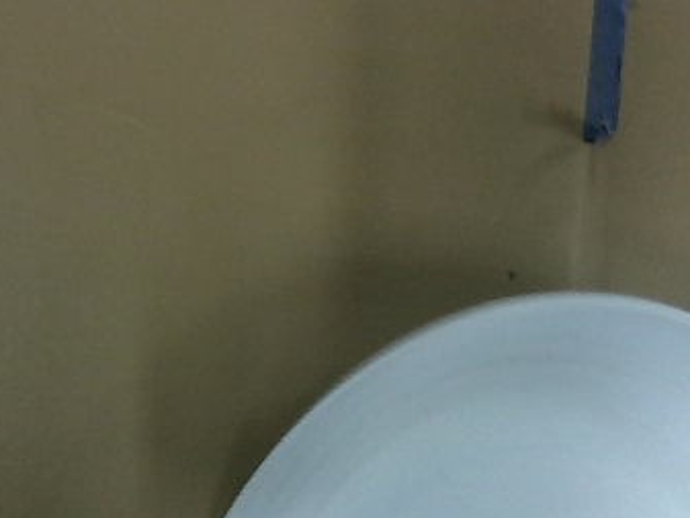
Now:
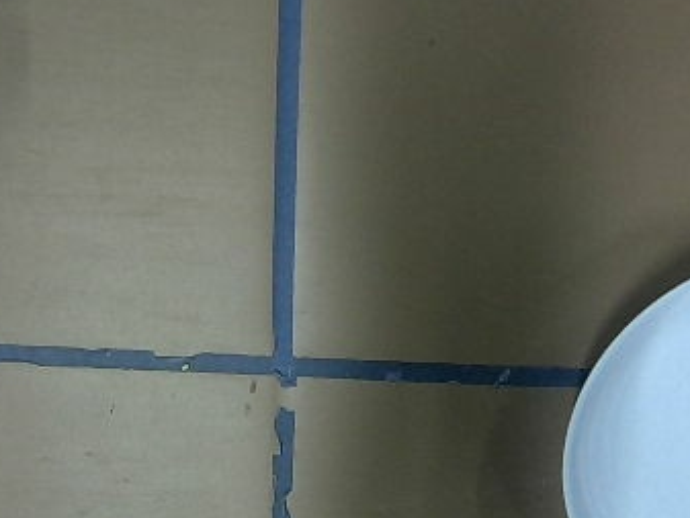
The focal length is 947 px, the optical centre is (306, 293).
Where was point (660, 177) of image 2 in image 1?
[321, 187]
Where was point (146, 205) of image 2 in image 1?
out of view
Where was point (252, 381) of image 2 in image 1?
out of view
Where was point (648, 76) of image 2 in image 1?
[289, 6]
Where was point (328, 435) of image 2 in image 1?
out of view
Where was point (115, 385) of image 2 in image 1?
out of view
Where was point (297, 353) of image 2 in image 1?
out of view
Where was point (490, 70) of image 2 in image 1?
out of view
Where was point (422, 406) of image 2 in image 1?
out of view
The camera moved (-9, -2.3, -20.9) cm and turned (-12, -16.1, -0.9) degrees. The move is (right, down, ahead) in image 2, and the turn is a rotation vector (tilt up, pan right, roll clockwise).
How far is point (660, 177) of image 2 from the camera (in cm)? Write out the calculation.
In image 1: (321, 187)
Lens distortion: small
With the camera's turn undone = (321, 187) rotated by (12, 16.1, 0.9) degrees = (608, -31)
Parallax in y = -31 - 177 = -208 px
Pixels from centre = -31 - 293 = -324 px
Depth = (focal length · move down - pixels from centre · move ahead) / parallax = (947 · (-2.3) - (-324) · (-20.9)) / (-208) = (-2178.1 - 6771.6) / (-208) = -8949.7 / (-208) = 43.0 cm
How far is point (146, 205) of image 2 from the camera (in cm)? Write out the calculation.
In image 1: out of view, so can't triangulate
Depth ≈ 44.1 cm
